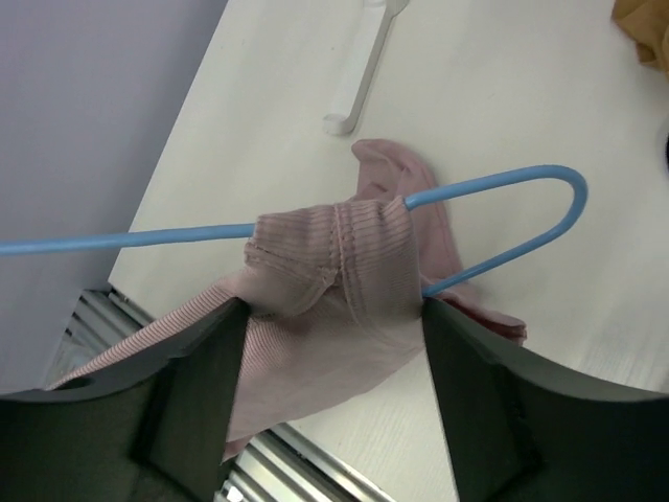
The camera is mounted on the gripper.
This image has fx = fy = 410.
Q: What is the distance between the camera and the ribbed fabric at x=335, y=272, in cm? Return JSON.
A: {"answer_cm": 13.7}
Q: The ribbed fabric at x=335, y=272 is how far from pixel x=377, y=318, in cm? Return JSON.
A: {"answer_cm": 2.7}
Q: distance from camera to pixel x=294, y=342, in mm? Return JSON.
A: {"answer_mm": 161}
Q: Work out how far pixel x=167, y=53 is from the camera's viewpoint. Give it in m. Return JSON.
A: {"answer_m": 0.647}
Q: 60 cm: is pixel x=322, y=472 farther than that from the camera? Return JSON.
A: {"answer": false}
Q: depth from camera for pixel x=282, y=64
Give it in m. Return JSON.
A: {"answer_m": 0.562}
